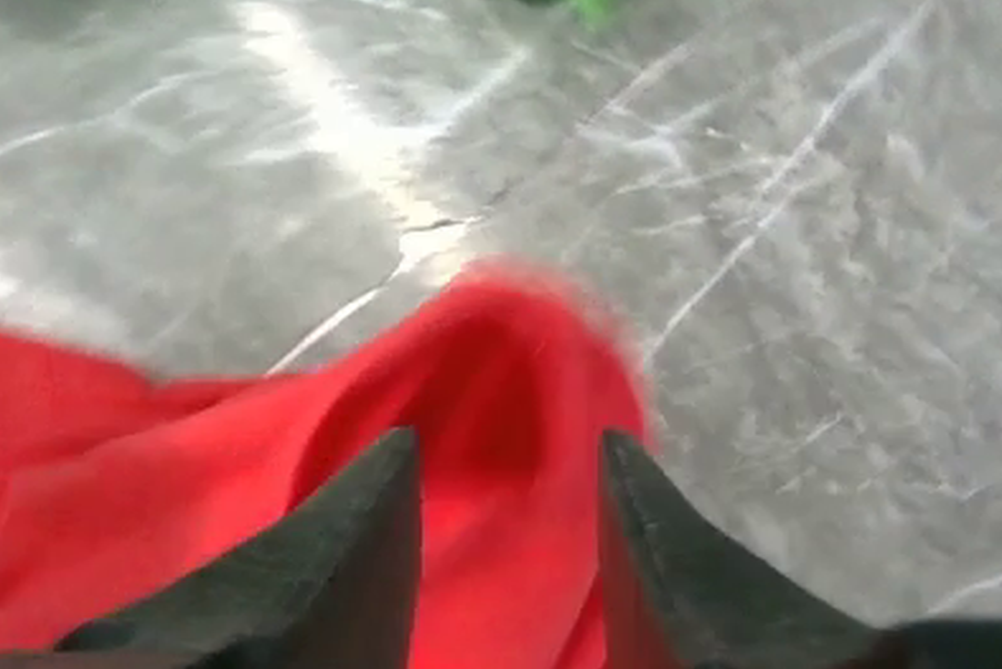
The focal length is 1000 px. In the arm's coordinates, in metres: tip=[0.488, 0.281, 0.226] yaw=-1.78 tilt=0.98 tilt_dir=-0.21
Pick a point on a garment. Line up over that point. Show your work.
Garment: at (41, 461)
Spot straight below the gripper: (532, 442)
Error right in the picture ≈ -0.164 m
Error up in the picture ≈ -0.008 m
Picture right, in the arm's axes = (cos(yaw), sin(yaw)) = (cos(-1.78), sin(-1.78)) = (-0.208, -0.978)
Picture up, in the arm's axes = (-sin(yaw), cos(yaw)) = (0.978, -0.208)
Move = error right × picture right + error up × picture up = -0.164 × (-0.208, -0.978) + (-0.008) × (0.978, -0.208) = (0.026, 0.162) m
New position = tip + move = (0.488, 0.281) + (0.026, 0.162) = (0.514, 0.443) m
Length of the move = √(0.026² + 0.162²) = 0.164 m
Lined up already (within 0.02 m)? 0.164 ≥ 0.02, so no
